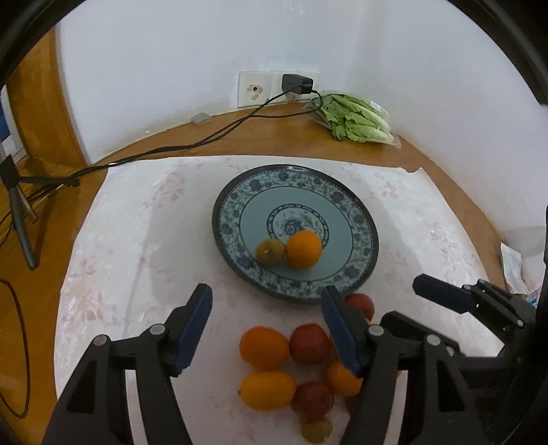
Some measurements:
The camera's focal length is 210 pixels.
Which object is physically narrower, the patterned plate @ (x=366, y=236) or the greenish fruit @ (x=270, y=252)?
The greenish fruit
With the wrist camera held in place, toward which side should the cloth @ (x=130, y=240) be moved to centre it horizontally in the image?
Right
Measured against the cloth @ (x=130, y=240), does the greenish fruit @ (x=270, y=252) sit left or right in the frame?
Right
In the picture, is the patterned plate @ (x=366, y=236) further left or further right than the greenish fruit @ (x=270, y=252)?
Right
